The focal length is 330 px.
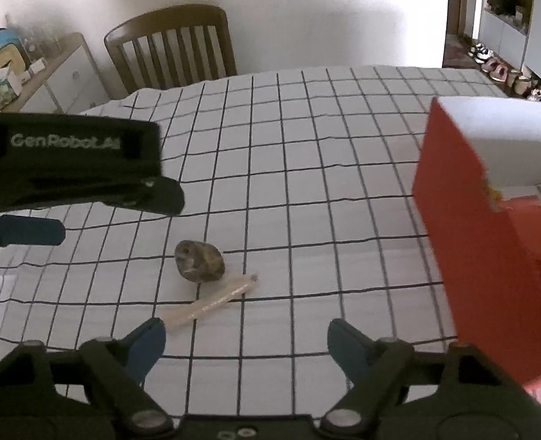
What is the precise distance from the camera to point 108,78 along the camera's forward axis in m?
1.022

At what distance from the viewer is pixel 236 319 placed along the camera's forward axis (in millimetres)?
240

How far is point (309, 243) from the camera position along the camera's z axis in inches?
10.83

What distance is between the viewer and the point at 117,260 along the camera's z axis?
0.951 ft

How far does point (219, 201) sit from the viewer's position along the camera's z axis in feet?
1.044

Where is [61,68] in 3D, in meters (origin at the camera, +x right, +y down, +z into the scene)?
(-0.612, -0.473, 0.772)

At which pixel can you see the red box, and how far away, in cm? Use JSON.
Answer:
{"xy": [486, 228], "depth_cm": 16.8}

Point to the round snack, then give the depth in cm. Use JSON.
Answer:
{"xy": [200, 260], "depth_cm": 24.5}

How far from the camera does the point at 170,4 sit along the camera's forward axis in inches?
33.59

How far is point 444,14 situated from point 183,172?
1.108 m

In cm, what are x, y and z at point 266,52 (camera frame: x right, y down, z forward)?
(-0.6, -56.8, 102.2)

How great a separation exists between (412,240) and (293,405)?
6.44 inches

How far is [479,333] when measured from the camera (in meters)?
0.173

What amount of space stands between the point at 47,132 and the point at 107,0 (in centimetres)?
109.3

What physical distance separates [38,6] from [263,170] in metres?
1.111

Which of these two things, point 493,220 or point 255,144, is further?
point 255,144

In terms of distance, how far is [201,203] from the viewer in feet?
1.051

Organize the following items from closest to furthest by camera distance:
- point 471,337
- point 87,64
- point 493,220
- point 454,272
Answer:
point 493,220
point 471,337
point 454,272
point 87,64

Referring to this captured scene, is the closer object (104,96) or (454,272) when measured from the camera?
(454,272)
